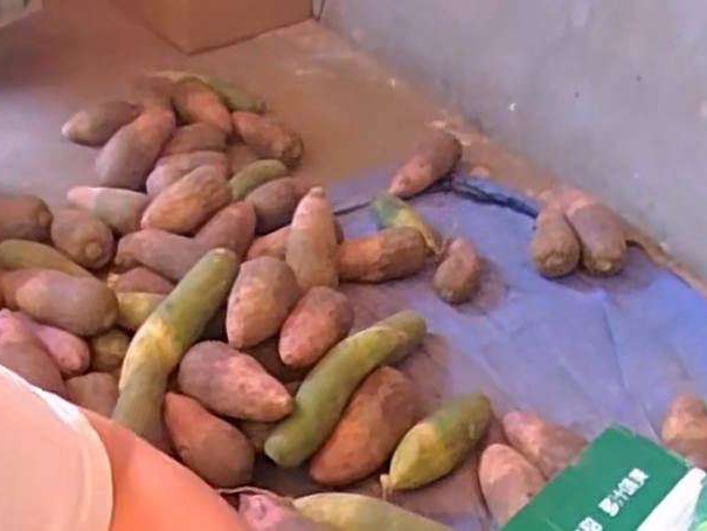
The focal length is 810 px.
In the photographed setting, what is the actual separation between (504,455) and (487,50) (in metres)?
0.784

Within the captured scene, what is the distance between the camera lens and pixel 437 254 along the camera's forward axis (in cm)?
122.1

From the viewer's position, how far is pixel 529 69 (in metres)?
1.393

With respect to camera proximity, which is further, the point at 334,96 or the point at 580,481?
the point at 334,96

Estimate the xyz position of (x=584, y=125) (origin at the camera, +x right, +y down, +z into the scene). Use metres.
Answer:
(0.377, -0.227, 1.323)

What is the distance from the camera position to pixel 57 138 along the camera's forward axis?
51.95 inches

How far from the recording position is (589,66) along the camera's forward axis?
129.6 cm

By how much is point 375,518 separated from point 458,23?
95.0cm

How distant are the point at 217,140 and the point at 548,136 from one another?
558mm

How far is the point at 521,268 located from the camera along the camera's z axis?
48.26 inches

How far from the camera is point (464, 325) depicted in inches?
44.46

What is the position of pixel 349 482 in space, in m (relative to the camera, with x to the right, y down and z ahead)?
(-0.004, 0.242, 0.909)

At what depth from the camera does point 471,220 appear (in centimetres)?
132.7

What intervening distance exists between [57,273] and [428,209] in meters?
0.595

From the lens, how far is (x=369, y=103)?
1.561 m

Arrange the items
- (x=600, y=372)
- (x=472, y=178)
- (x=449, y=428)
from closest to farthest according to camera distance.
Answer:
(x=449, y=428) → (x=600, y=372) → (x=472, y=178)

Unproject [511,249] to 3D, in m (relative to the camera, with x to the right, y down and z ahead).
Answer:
(0.251, -0.025, 1.293)

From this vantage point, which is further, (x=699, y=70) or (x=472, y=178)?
(x=472, y=178)

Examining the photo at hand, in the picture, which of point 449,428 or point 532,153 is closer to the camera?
point 449,428

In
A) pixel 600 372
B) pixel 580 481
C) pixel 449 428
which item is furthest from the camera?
pixel 600 372

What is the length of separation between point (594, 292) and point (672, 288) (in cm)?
12.6

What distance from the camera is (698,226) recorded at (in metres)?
1.208

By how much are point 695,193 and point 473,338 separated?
40.7 centimetres
